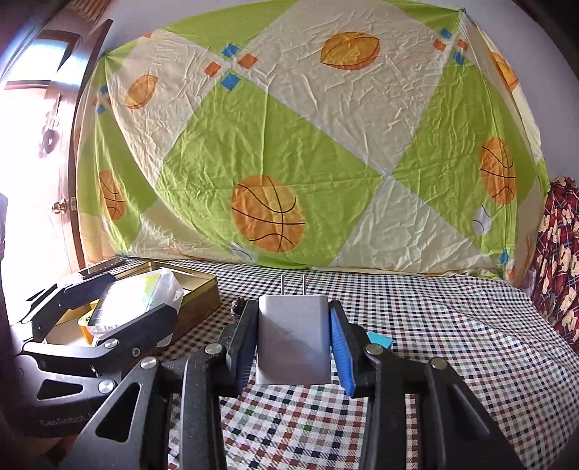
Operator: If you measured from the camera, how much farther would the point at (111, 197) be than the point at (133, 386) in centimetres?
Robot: 44.9
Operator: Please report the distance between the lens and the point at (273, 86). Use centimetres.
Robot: 37.0
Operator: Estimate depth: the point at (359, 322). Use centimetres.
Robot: 29.6
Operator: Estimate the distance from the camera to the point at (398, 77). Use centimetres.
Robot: 32.2
